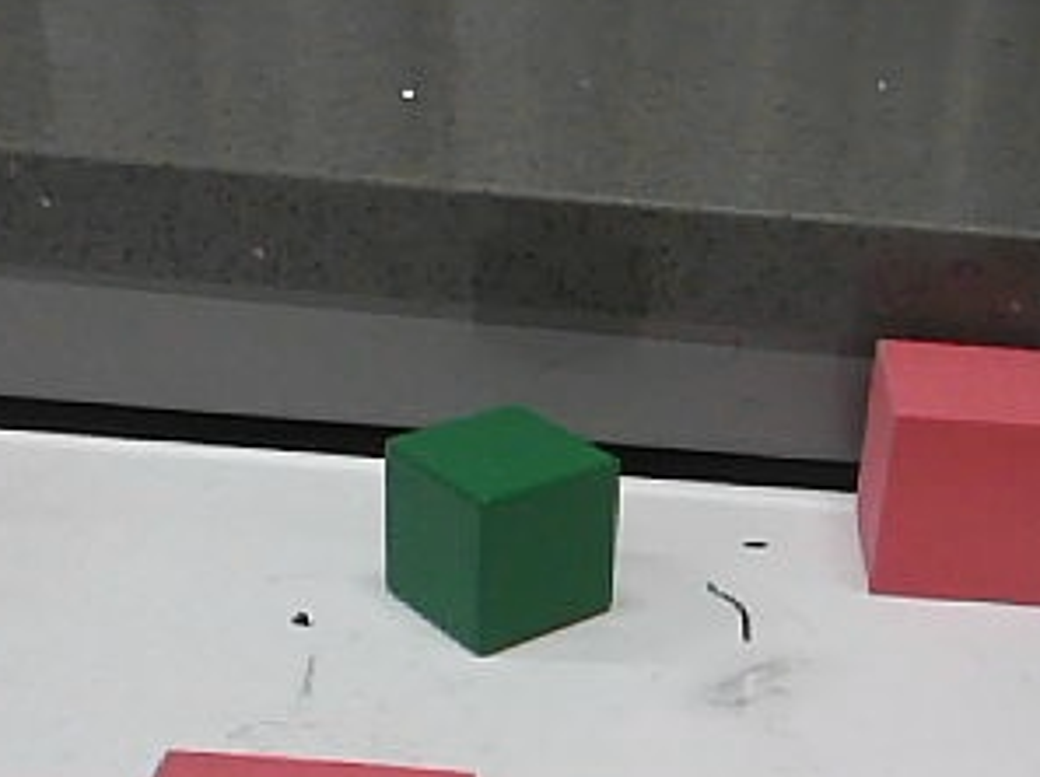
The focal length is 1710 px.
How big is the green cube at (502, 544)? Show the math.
Physical size ≈ 7.1 cm
Edge pixels: (502, 407), (502, 645)
Size in pixels = 645 − 407 = 238 px
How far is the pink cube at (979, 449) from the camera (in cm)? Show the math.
Physical size ≈ 7.8 cm
Edge pixels: (968, 596), (987, 349)
Size in pixels = √((987 − 968)² + (596 − 349)²) = 248 px
Depth = focal length × physical size ÷ size in pixels = 1710 × 7.8 ÷ 248 = 53.8 cm
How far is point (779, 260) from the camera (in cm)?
55.0
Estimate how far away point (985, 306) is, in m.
0.55
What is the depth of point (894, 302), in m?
0.56
